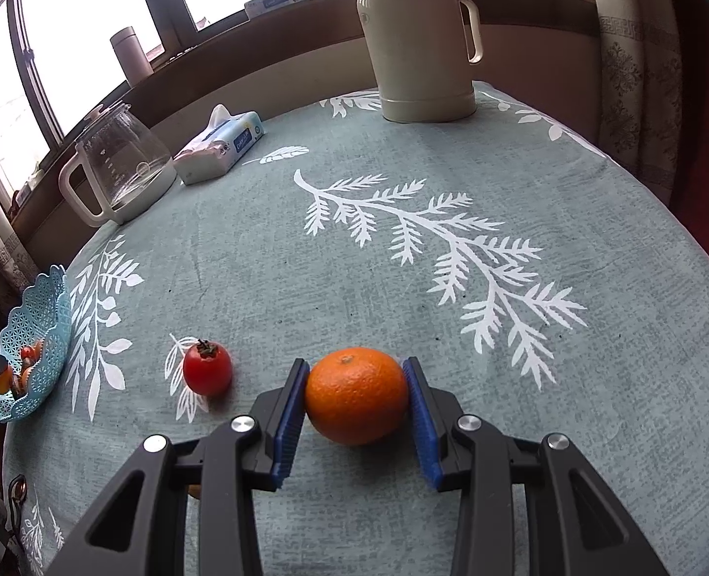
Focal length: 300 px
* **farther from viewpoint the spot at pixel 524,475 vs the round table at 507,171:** the round table at 507,171
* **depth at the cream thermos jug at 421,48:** 24.7 centimeters
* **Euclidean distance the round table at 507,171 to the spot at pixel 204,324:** 25.6 centimeters
